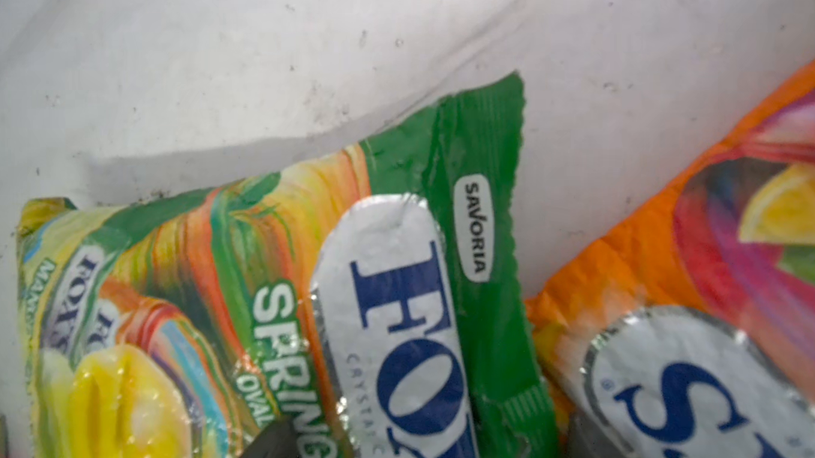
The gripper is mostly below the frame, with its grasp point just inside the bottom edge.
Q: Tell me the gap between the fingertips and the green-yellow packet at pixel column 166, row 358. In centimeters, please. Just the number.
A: 6.2
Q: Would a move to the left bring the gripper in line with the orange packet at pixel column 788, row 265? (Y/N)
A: N
